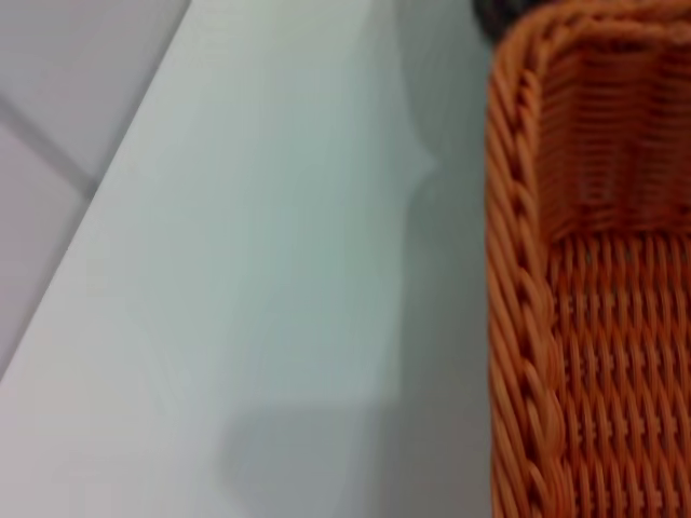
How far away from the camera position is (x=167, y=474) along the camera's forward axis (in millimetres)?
348

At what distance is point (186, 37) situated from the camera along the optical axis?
1.480 feet

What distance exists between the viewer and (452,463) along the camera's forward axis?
321 mm

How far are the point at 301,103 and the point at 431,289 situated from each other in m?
0.15

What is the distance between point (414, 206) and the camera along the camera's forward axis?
37.7 centimetres

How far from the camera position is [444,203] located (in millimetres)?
374

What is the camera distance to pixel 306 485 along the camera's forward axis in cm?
33.1

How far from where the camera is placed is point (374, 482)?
32.5 centimetres

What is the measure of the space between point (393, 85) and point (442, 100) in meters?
0.03

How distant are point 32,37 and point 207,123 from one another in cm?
10.9

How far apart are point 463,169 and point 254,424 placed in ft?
0.60

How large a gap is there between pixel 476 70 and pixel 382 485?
0.25m

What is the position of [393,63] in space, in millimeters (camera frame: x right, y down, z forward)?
(35, -125, 415)

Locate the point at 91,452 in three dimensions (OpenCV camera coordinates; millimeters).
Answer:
(-134, 104, 361)

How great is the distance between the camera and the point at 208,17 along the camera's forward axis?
45.5cm

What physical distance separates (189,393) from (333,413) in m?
0.08

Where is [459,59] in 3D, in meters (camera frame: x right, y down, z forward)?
(0.074, -0.125, 0.407)

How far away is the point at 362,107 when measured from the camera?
40.8 centimetres
